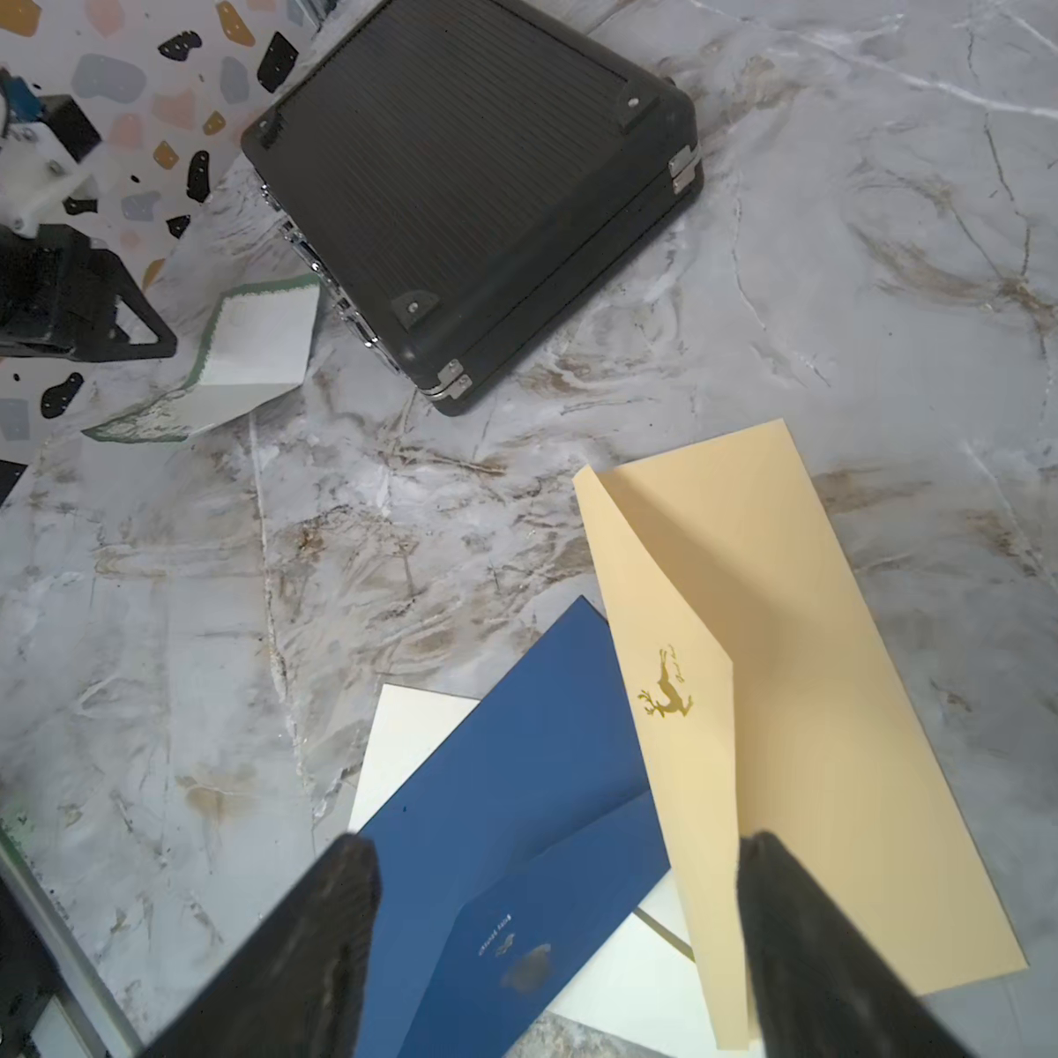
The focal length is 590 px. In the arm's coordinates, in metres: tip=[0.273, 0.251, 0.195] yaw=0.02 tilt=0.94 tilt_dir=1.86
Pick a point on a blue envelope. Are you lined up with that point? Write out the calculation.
Blue envelope: pixel (512, 759)
Where the gripper would land, going straight down: (696, 837)
Offset right in the picture ~ -0.087 m
Offset up in the picture ~ 0.029 m
Picture right, in the arm's axes = (cos(yaw), sin(yaw)) = (cos(0.02), sin(0.02)) = (1.000, 0.020)
Picture up, in the arm's axes = (-sin(yaw), cos(yaw)) = (-0.020, 1.000)
Move = offset right * picture right + offset up * picture up = -0.087 * (1.000, 0.020) + 0.029 * (-0.020, 1.000) = (-0.088, 0.027) m
Goal = tip + move = (0.273, 0.251) + (-0.088, 0.027) = (0.185, 0.278) m
Length of the move = sqrt((-0.088)**2 + 0.027**2) = 0.092 m
Lined up (within 0.02 m)? 0.092 >= 0.02, so no
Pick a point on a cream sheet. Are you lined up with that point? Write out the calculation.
Cream sheet: pixel (407, 742)
Where the gripper would land, going straight down: (696, 837)
Offset right in the picture ~ -0.148 m
Offset up in the picture ~ 0.038 m
Picture right, in the arm's axes = (cos(yaw), sin(yaw)) = (cos(0.02), sin(0.02)) = (1.000, 0.020)
Picture up, in the arm's axes = (-sin(yaw), cos(yaw)) = (-0.020, 1.000)
Move = offset right * picture right + offset up * picture up = -0.148 * (1.000, 0.020) + 0.038 * (-0.020, 1.000) = (-0.149, 0.035) m
Goal = tip + move = (0.273, 0.251) + (-0.149, 0.035) = (0.124, 0.286) m
Length of the move = sqrt((-0.149)**2 + 0.035**2) = 0.153 m
Lined up (within 0.02 m)? 0.153 >= 0.02, so no
